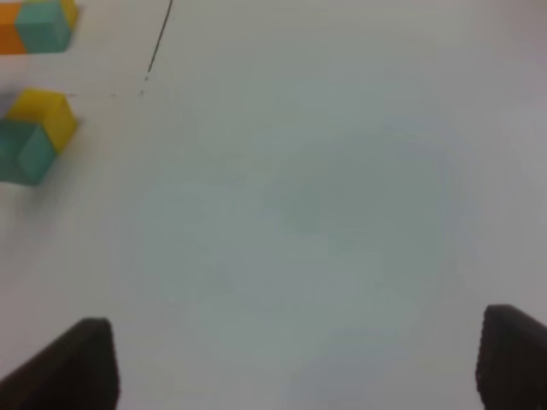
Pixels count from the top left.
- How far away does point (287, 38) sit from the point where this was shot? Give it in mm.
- It's 565 mm away.
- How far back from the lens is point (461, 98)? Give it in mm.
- I'd say 503 mm.
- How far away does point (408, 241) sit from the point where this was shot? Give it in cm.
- I'd estimate 40.0 cm.
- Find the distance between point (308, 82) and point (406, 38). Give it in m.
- About 0.130 m apart.
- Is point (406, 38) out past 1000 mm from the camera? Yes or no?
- no
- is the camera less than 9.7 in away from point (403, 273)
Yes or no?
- no
